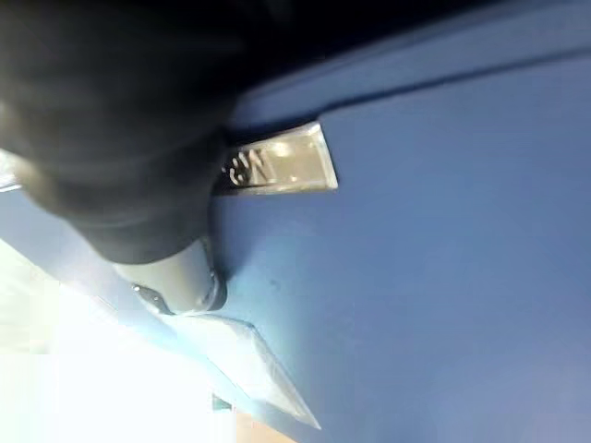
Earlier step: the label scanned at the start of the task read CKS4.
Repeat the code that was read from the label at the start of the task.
The label read CKS4.
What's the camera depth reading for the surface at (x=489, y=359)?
0.071 meters.
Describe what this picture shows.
A blurry close-up shows a dark, rounded object with a pale tip in front of a blue surface, with a shiny metallic-looking piece beside it and a very bright area at the lower left.
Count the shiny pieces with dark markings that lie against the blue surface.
There is one shiny piece with dark markings.
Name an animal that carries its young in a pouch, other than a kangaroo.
A wombat carries its young in a pouch.
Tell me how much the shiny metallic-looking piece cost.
I can't tell its cost from the photo.
